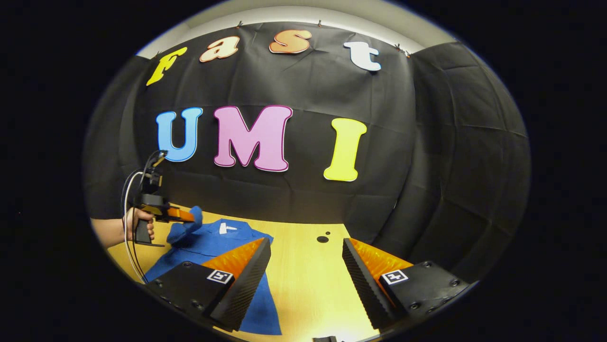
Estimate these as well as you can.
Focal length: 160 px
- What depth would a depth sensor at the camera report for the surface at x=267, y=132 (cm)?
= 58.8
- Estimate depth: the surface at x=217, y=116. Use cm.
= 54.3
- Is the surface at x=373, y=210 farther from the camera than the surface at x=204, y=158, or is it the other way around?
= surface at x=373, y=210
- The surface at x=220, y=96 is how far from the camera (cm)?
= 51.5
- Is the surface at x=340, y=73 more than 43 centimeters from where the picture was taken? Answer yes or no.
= Yes
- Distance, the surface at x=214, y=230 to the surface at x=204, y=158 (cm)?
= 39.3
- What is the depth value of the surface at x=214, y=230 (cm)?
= 56.7
